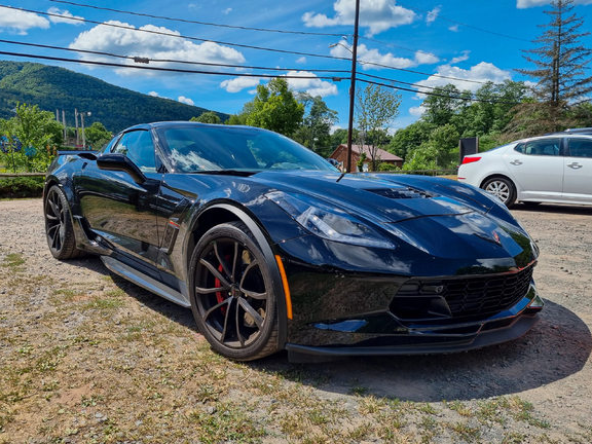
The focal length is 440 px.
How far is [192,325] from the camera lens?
282cm

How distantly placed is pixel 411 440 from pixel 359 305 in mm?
559

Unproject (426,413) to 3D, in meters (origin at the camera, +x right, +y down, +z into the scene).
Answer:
(0.52, 0.77, 1.77)

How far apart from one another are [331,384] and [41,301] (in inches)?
93.7

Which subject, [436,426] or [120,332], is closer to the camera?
[436,426]

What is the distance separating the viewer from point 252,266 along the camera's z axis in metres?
2.15

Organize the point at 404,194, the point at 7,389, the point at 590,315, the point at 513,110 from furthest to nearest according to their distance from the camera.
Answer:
1. the point at 513,110
2. the point at 590,315
3. the point at 404,194
4. the point at 7,389

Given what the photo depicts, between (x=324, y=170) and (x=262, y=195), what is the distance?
113 cm

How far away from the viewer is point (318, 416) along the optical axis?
1.75 m

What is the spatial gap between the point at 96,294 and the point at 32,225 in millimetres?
4691

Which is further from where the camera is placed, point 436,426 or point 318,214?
point 318,214

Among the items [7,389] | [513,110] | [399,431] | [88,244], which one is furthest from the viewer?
[513,110]

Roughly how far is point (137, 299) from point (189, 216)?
1.18m

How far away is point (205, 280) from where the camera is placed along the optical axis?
243 centimetres

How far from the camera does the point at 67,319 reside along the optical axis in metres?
2.90

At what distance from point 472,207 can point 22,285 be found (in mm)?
3510

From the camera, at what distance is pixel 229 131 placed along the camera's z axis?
11.3 feet

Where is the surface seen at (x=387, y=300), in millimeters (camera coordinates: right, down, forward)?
(399, 340, 1913)

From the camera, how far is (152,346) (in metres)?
2.46

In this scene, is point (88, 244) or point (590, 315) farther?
point (88, 244)

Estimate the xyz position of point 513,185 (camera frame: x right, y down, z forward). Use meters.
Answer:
(4.14, -0.69, 8.39)

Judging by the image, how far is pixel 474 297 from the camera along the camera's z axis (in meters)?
2.02

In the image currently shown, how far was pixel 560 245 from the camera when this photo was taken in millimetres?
5260
